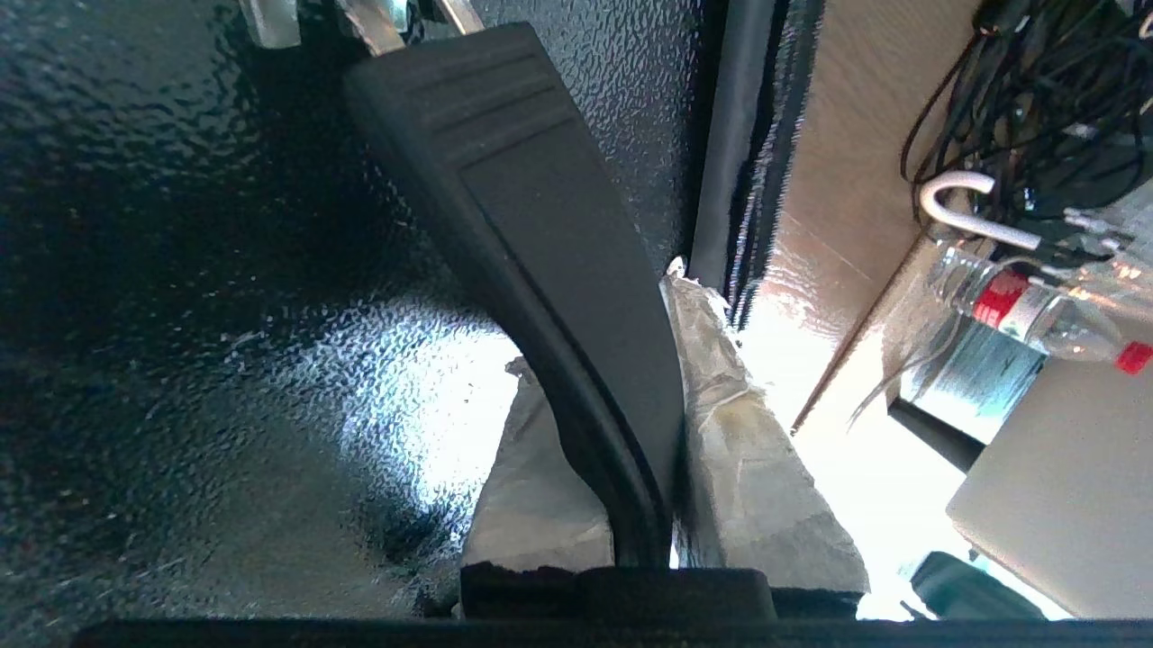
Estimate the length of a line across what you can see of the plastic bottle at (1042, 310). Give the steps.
Real span ≈ 6.2 cm
Opposite edges: (1027, 344), (1053, 288)
Apparent span = √((1053 − 1027)² + (344 − 288)²) = 62 px
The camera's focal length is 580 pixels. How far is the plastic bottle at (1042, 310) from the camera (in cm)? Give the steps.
Distance from the camera = focal length × real span ÷ apparent span = 580 × 6.2 ÷ 62 = 58.0 cm
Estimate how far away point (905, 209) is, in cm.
58.0
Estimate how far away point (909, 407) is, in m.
0.892
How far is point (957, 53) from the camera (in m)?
0.491
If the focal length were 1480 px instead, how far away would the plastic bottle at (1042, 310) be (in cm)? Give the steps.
Distance from the camera = focal length × real span ÷ apparent span = 1480 × 6.2 ÷ 62 = 148.0 cm
